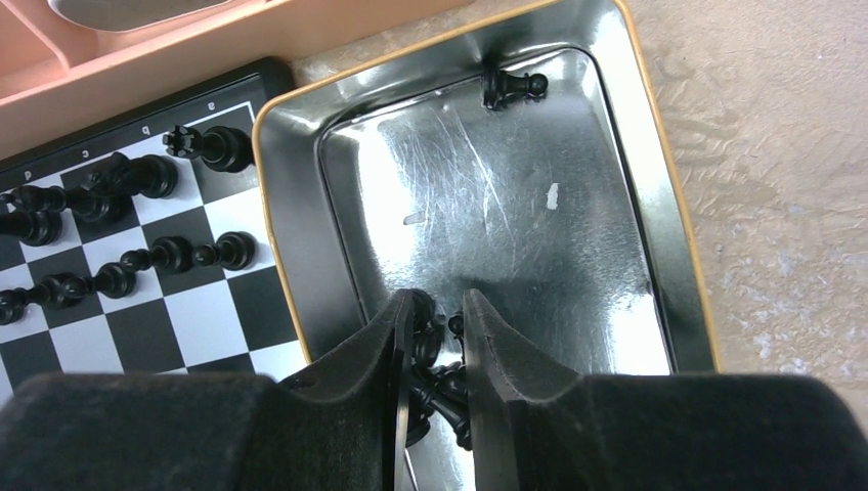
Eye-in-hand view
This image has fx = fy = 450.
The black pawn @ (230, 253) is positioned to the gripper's left.
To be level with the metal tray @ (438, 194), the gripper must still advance 4.6 centimeters.
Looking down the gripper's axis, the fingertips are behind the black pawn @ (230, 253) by 2.6 centimeters.
